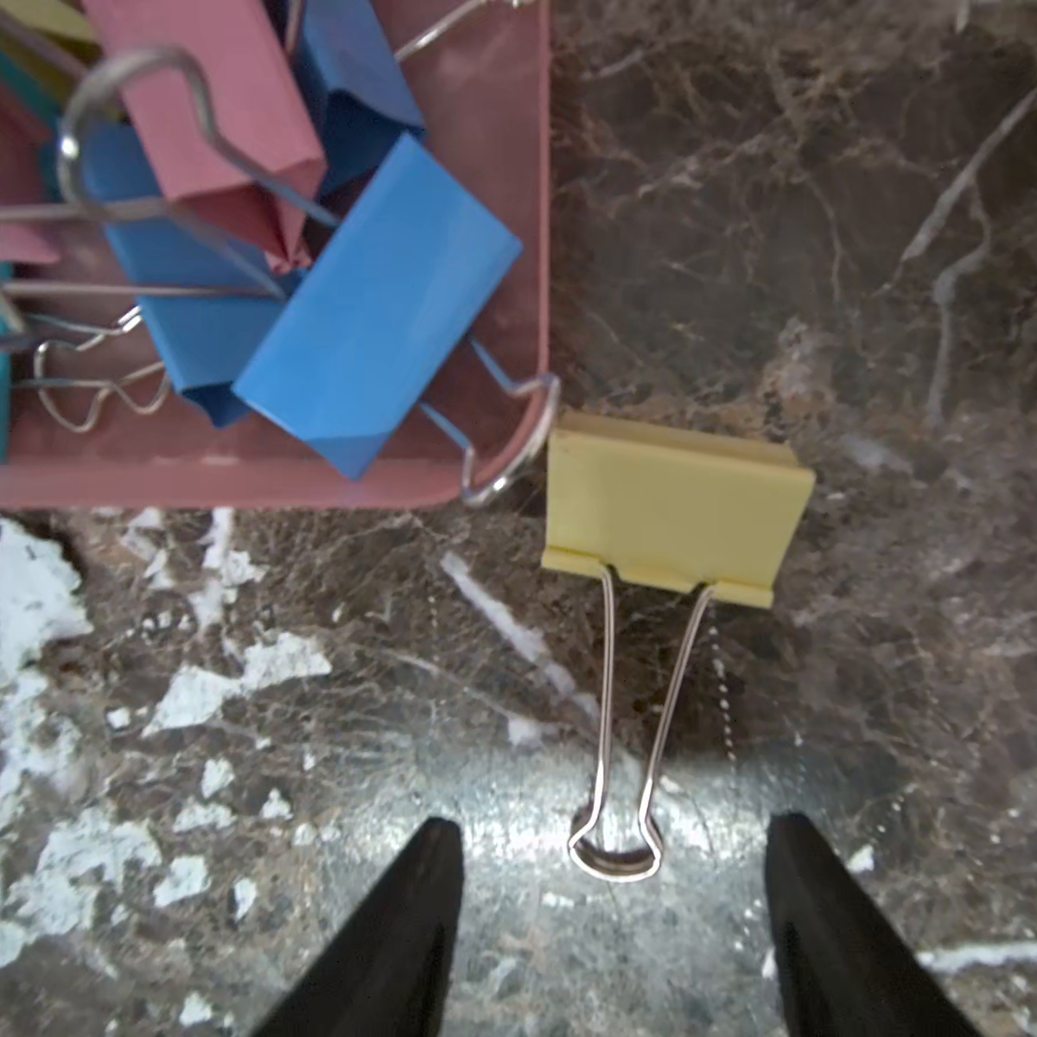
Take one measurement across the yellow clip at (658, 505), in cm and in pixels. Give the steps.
True span ≈ 5.0 cm
Opposite edges: (548, 486), (794, 530)
Apparent span = √((794 − 548)² + (530 − 486)²) = 250 px
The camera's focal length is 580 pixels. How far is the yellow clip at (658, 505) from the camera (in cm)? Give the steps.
Depth = focal length × true span ÷ apparent span = 580 × 5.0 ÷ 250 = 11.6 cm
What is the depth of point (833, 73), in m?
0.13
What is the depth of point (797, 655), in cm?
13.3
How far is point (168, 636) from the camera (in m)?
0.14
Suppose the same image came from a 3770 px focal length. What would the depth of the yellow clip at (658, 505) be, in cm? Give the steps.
Depth = focal length × true span ÷ apparent span = 3770 × 5.0 ÷ 250 = 75.4 cm
